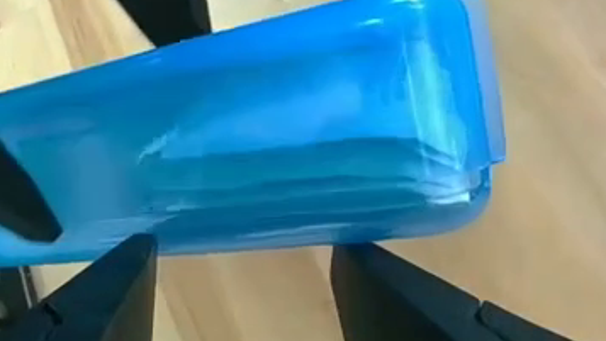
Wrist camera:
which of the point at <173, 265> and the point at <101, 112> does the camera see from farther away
the point at <173, 265>
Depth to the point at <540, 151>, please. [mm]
235 millimeters
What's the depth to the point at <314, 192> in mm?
96 millimeters
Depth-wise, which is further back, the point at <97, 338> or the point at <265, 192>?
the point at <265, 192>
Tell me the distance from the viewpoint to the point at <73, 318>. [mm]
66 millimeters
